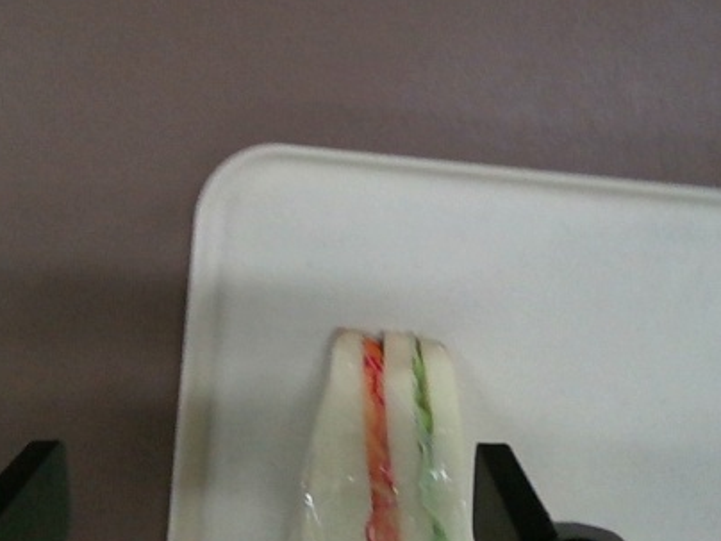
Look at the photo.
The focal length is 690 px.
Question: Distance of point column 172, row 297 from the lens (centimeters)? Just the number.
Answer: 29.8

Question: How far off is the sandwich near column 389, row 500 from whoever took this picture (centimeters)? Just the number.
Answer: 27.7

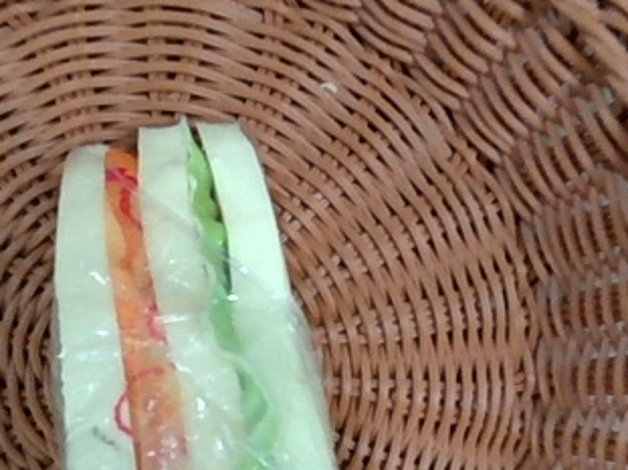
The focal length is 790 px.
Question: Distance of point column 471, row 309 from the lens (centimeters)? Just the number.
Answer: 22.1

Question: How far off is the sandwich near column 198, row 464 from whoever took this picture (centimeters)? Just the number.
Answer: 13.4

